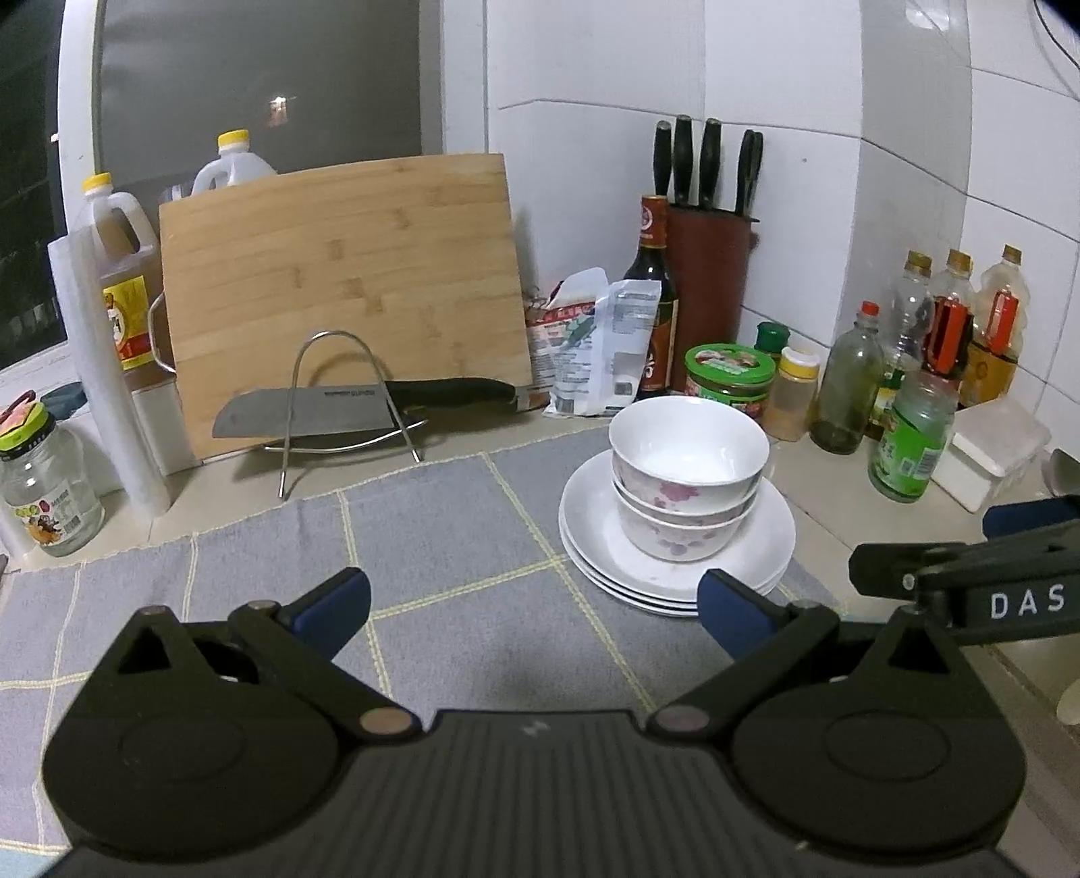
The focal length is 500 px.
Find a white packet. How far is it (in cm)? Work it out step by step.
Pixel: (601, 354)
Endpoints: (587, 415), (617, 282)
Span in pixels = sqrt((617 - 587)**2 + (415 - 282)**2) = 136 px
Real span ~ 15.0 cm
Depth = focal length * real span / span in pixels = 500 * 15.0 / 136 = 55.1 cm
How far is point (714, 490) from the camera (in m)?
0.288
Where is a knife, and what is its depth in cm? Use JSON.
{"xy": [684, 129], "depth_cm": 49.6}
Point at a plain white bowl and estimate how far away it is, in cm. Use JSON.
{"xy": [695, 455], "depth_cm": 36.5}
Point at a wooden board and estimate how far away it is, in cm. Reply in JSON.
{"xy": [399, 254], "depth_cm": 44.0}
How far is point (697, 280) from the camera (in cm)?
53.9
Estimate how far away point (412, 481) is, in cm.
46.3
